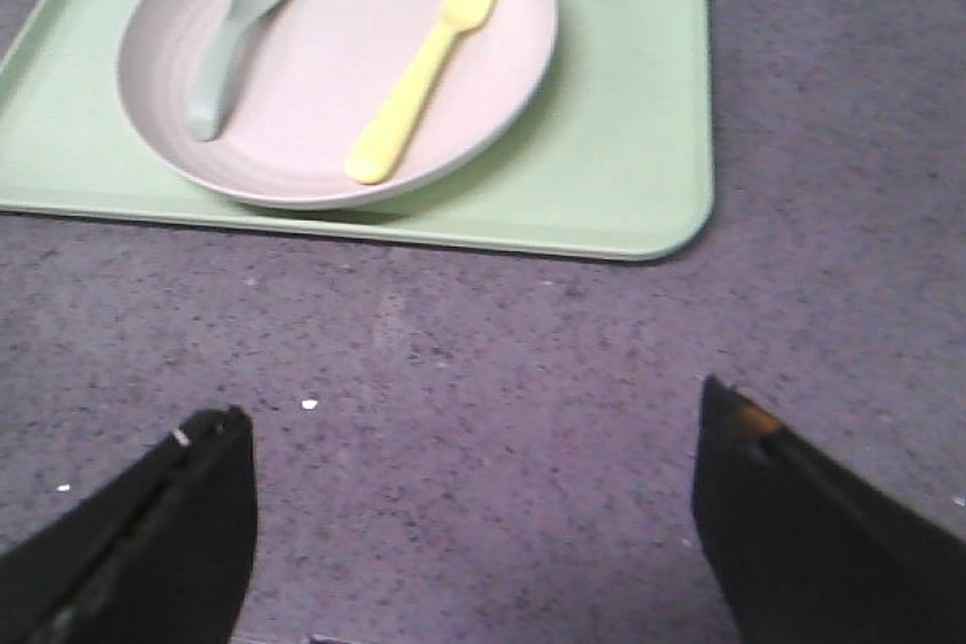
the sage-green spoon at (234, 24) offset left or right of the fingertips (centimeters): left: 13
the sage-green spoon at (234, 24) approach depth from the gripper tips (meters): 0.36
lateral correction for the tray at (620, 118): right
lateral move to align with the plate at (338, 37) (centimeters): left: 7
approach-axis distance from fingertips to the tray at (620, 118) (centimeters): 28
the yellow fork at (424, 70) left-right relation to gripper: left
